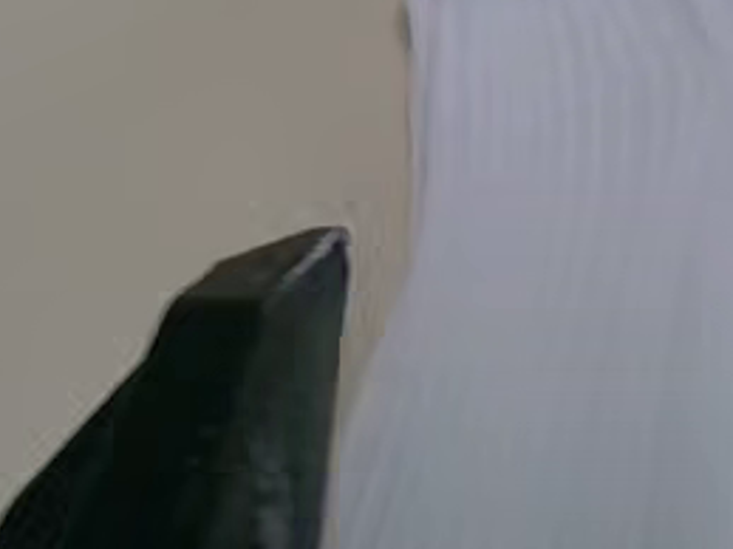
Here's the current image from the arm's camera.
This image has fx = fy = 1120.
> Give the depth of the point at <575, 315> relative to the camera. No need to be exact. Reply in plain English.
I'd estimate 154 millimeters.
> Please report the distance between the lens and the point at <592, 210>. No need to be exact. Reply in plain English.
I'd estimate 165 millimeters.
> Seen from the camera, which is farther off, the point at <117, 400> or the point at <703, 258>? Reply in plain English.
The point at <703, 258>, I'd say.
